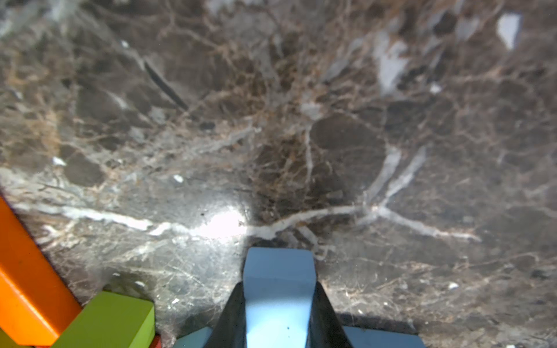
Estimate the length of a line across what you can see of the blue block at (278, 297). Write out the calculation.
True size ≈ 2.7 cm
Edges: (244, 297), (312, 297)
Apparent size = 312 - 244 = 68 px
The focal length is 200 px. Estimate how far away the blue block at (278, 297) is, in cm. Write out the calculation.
Depth = focal length × true size / apparent size = 200 × 2.7 / 68 = 7.9 cm
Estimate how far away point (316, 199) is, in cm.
7.7
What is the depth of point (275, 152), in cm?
7.0
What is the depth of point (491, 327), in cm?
10.5
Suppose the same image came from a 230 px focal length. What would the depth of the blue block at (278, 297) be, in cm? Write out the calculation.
Depth = focal length × true size / apparent size = 230 × 2.7 / 68 = 9.1 cm
